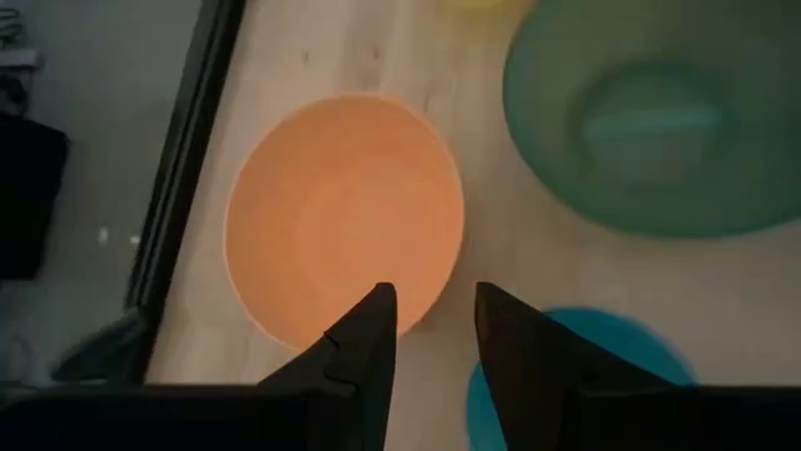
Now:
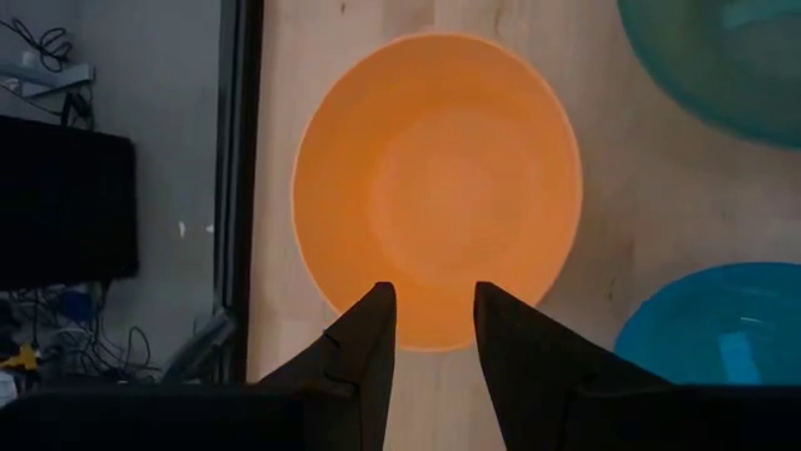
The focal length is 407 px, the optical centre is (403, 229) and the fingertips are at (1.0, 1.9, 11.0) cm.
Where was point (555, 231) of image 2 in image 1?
[438, 272]
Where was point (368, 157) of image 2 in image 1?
[303, 189]
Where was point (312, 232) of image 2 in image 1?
[240, 244]
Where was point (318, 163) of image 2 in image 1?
[256, 186]
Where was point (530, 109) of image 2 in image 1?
[437, 174]
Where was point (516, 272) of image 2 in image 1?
[405, 300]
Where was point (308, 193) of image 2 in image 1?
[243, 210]
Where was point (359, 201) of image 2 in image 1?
[289, 225]
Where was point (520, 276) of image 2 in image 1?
[406, 303]
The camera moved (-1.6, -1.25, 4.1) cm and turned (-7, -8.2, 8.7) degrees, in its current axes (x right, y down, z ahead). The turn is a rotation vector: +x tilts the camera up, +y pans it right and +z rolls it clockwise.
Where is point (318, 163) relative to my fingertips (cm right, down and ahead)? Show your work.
In image 1: (256, 186)
Lens distortion: small
Without the rotation = (256, 186) rotated by (7, 8.2, -8.7) degrees = (309, 156)
Shift in x = 309 − 318 = -9 px, too small to triangulate
Estimated depth ≈ 26.0 cm
Right of the camera = (x − centre x) × depth / focal length = (318 − 403) × 26.0 / 407 = -5.4 cm
Down from the camera = (y − centre y) × depth / focal length = (163 − 229) × 26.0 / 407 = -4.2 cm
Offset = (right, down, depth) − fingertips = (-5.4, -4.2, 26.0) − (1.0, 1.9, 11.0) = (-6.4, -6.1, 15.0) cm
Is that point where the fingertips would close? no
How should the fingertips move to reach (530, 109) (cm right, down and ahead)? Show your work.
In image 1: (437, 174)
Lens distortion: small
Without the rotation = (437, 174) rotated by (7, 8.2, -8.7) degrees = (485, 111)
Shift in x = 485 − 530 = -45 px
Pixels from centre = 485 − 403 = 82 px
Depth = (focal length × move right − pixels from centre × move ahead) / shift = (407 × (-1.6) − 82 × 4.1) / (-45) = (-651.2 − 336.2) / (-45) = -987.4 / (-45) = 21.9 cm
Right of the camera = (x − centre x) × depth / focal length = (530 − 403) × 21.9 / 407 = 6.8 cm
Down from the camera = (y − centre y) × depth / focal length = (109 − 229) × 21.9 / 407 = -6.5 cm
Offset = (right, down, depth) − fingertips = (6.8, -6.5, 21.9) − (1.0, 1.9, 11.0) = (5.8, -8.4, 10.9) cm
Is that point where the fingertips would close? no
